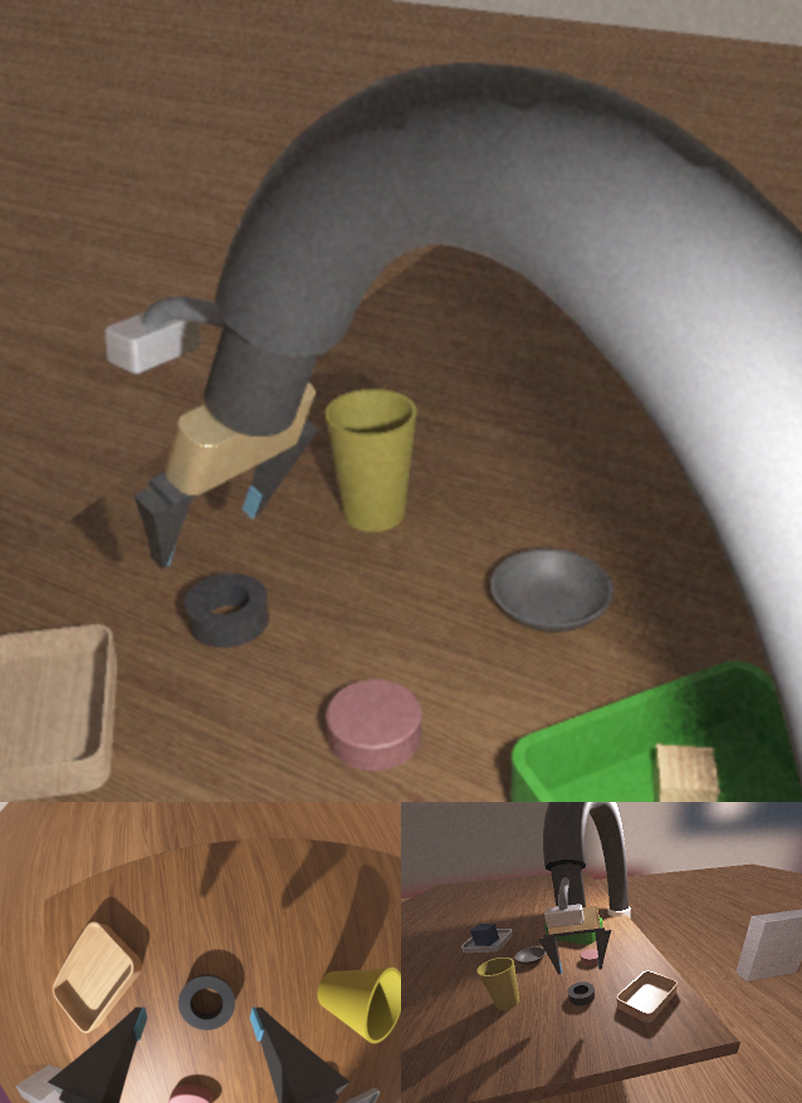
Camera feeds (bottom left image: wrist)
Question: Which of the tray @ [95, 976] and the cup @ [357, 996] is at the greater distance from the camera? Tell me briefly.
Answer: The tray is the farther one.

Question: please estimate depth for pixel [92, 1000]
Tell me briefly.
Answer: Pixel [92, 1000] sits about 7.5 inches away.

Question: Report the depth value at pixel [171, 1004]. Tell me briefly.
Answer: 7.4 inches, roughly.

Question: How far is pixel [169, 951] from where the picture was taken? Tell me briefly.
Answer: About 7.4 inches from the camera.

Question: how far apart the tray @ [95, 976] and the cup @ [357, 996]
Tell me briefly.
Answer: Best guess: 10.7 inches.

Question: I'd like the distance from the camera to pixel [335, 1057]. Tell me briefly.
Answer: Close to 6.8 inches.

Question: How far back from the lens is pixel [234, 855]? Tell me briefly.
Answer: Its depth is about 7.3 inches.

